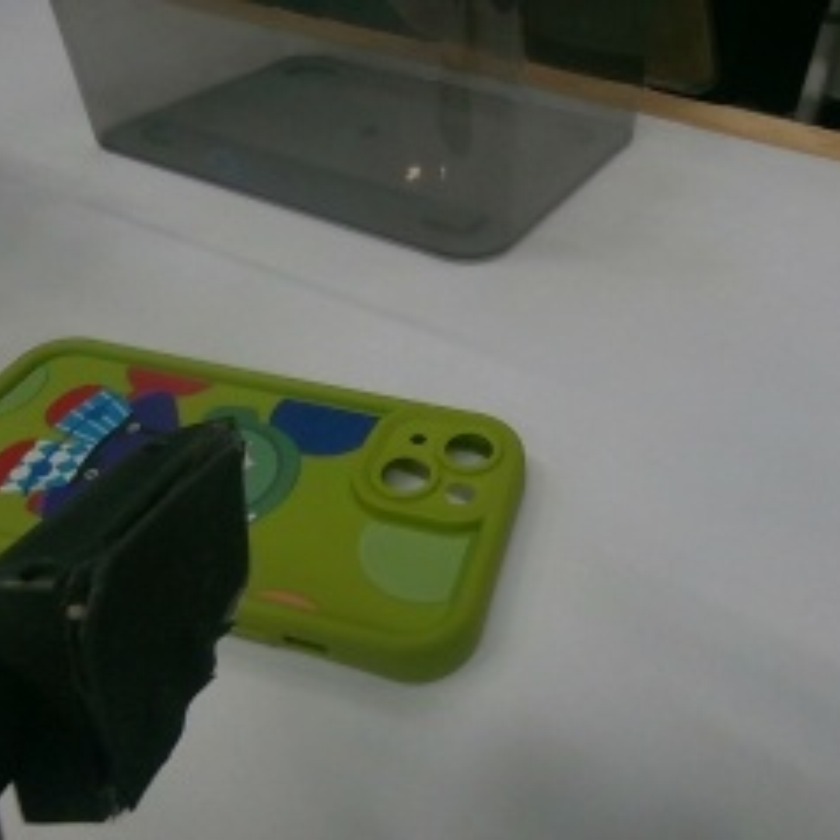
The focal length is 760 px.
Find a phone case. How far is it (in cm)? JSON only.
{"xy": [379, 474], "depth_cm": 19.2}
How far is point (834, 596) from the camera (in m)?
0.182
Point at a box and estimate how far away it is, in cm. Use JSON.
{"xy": [418, 117], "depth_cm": 26.1}
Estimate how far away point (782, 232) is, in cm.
31.7
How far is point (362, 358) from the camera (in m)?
0.246
